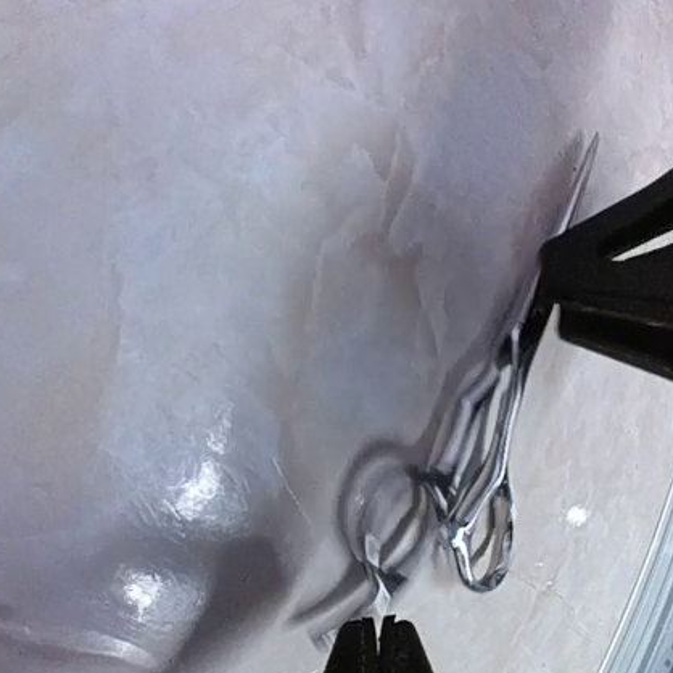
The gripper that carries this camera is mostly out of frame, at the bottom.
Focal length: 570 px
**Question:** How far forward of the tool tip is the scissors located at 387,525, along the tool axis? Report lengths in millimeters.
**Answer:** 32 millimetres.

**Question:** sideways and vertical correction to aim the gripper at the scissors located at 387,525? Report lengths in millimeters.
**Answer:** 3 millimetres to the right, 0 millimetres up.

